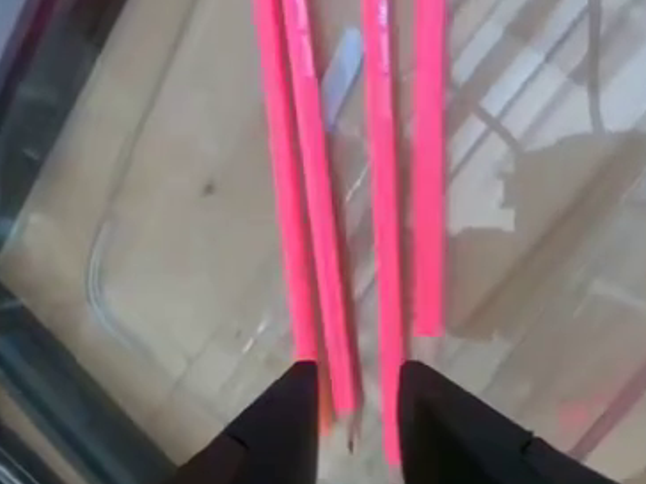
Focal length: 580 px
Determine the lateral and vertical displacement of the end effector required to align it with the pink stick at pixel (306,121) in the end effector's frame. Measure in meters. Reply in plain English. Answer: You'd move 0.011 meters left and 0.044 meters up.
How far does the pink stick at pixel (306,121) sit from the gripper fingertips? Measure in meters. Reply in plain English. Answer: Around 0.103 meters, I'd say.
